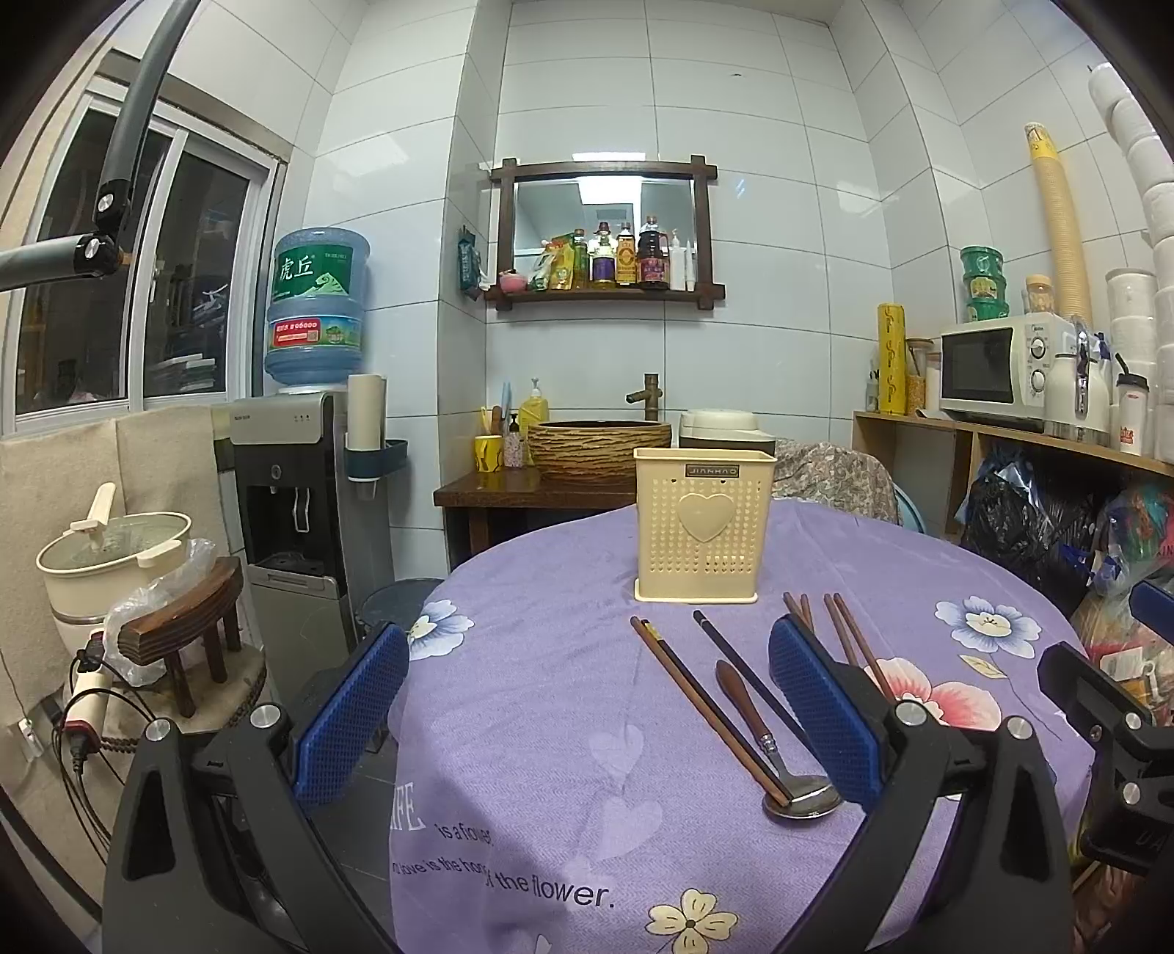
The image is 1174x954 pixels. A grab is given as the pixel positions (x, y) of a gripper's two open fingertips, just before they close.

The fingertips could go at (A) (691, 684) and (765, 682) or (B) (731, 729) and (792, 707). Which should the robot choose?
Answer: A

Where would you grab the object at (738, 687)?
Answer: [[709, 694], [758, 685]]

